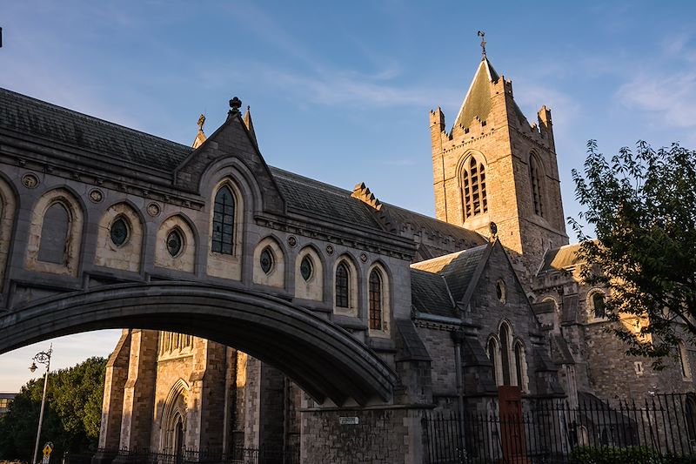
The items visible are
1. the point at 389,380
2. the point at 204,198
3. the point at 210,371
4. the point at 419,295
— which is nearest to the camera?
the point at 204,198

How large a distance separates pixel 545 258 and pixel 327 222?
37.1 m

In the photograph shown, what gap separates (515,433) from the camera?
1745cm

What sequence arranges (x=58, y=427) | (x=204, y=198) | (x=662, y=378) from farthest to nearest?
1. (x=58, y=427)
2. (x=662, y=378)
3. (x=204, y=198)

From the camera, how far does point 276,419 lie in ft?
82.4

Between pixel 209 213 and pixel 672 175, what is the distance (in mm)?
12045

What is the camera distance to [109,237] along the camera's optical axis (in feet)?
41.2

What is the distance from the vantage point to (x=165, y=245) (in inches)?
528

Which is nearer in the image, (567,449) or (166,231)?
(166,231)

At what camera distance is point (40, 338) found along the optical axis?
1185 cm

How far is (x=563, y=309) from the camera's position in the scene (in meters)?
39.3

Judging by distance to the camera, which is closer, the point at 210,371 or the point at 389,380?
the point at 389,380

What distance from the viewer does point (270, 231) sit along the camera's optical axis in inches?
601

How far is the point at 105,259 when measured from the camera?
487 inches

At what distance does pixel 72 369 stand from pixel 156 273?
147ft

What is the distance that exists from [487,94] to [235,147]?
153 feet

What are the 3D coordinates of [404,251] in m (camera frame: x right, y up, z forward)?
(1.84, -0.62, 18.83)

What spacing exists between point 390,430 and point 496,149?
4122 centimetres

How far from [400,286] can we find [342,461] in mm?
5726

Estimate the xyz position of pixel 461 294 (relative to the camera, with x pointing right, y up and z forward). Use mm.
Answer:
(4185, -2309, 21531)

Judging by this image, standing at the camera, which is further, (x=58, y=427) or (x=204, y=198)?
(x=58, y=427)

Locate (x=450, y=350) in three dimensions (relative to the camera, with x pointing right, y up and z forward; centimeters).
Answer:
(346, -400, 1977)

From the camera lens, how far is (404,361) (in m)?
17.1
